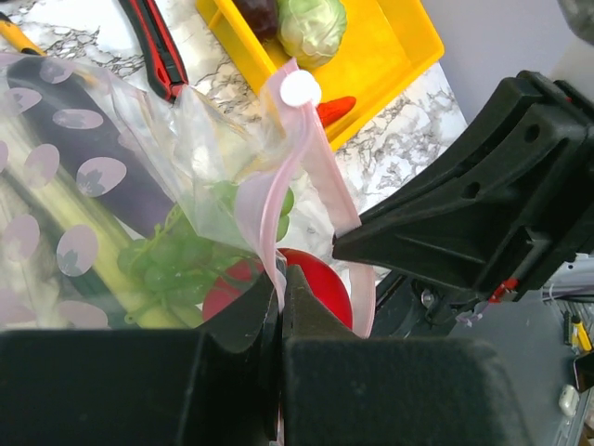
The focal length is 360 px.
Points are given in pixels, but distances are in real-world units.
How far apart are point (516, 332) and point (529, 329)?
58 mm

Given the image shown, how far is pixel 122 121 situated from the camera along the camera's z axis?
0.796 ft

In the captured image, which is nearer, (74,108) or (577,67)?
(577,67)

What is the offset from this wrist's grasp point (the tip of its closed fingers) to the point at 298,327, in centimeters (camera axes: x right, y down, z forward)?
(0.6, 0.4, -6.8)

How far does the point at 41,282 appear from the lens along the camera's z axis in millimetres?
226

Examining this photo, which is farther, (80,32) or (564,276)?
(564,276)

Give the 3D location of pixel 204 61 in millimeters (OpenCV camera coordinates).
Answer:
(-111, -193, 421)

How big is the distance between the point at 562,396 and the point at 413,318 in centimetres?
50.3

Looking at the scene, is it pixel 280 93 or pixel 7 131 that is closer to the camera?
pixel 280 93

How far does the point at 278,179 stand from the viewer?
120 mm

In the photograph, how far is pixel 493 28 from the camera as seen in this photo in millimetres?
662

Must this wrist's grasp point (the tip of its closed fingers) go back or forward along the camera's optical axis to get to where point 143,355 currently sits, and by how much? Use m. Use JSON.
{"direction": "back", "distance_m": 0.117}

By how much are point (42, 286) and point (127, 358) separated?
0.803 feet

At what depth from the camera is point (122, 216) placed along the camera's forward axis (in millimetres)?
220

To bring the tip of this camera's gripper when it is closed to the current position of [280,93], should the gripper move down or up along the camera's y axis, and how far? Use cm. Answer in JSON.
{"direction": "up", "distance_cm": 7.1}

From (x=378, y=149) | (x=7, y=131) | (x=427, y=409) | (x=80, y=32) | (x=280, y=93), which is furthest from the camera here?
(x=378, y=149)

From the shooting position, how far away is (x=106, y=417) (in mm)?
29

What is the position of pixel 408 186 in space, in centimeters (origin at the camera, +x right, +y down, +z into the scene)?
(5.8, -2.2, 19.4)

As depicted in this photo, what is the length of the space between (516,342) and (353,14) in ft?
2.231

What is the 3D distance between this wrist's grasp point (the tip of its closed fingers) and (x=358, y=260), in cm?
7.1

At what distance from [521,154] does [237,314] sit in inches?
5.17

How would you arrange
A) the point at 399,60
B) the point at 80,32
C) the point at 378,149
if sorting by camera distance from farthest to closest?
the point at 399,60 > the point at 378,149 > the point at 80,32

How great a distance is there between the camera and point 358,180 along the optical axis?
1.757 ft

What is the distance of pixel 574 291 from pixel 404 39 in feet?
2.110

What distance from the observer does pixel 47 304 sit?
0.225 m

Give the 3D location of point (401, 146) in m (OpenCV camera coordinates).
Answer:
(0.171, -0.136, 0.608)

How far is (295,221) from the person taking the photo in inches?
18.06
